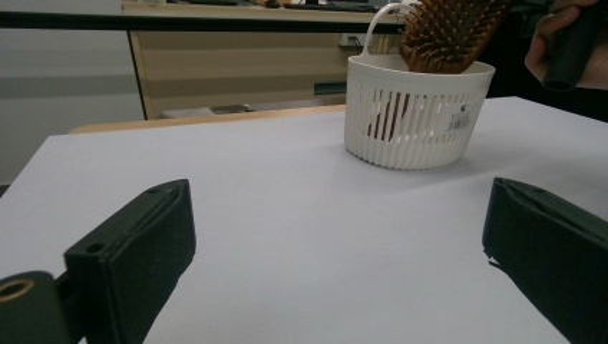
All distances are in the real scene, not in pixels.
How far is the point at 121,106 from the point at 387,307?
1397mm

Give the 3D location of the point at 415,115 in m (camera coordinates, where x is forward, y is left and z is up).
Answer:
(0.294, -0.105, 0.054)

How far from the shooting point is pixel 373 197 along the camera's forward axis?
0.283m

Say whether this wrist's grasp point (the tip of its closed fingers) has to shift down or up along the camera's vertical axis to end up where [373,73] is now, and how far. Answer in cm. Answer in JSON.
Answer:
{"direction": "up", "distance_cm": 10.0}

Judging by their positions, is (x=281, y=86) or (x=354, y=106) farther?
(x=281, y=86)

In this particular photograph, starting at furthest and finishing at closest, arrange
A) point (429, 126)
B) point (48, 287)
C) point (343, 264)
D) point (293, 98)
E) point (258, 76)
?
point (293, 98)
point (258, 76)
point (429, 126)
point (343, 264)
point (48, 287)

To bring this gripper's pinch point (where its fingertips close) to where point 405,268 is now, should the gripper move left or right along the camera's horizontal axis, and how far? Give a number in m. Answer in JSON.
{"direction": "right", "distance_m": 0.057}

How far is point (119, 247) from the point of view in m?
0.061

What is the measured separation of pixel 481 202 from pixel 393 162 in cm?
8.8

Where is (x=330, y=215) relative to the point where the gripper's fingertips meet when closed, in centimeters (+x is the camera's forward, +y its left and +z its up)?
(14.1, -1.2, -2.8)

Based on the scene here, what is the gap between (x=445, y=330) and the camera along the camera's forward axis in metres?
0.167

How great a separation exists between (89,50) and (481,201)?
1375 millimetres

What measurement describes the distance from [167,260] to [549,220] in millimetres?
89

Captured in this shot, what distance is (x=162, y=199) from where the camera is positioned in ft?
0.258

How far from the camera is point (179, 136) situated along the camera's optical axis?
1.258ft

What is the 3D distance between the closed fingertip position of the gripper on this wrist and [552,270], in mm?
66

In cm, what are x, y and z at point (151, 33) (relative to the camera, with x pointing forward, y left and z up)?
(120.5, 59.8, 54.1)

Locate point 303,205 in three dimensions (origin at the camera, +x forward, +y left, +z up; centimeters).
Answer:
(26.6, 0.1, -2.9)

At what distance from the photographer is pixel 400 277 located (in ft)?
0.654

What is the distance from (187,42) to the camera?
50.07 inches

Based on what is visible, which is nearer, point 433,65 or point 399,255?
point 399,255

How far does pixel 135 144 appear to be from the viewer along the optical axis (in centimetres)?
35.8

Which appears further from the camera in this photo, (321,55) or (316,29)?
(321,55)

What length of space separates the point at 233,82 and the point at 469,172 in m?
1.284

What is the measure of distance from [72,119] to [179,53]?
49.5cm

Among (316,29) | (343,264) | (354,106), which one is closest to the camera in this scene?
(343,264)

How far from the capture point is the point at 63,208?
24.7 centimetres
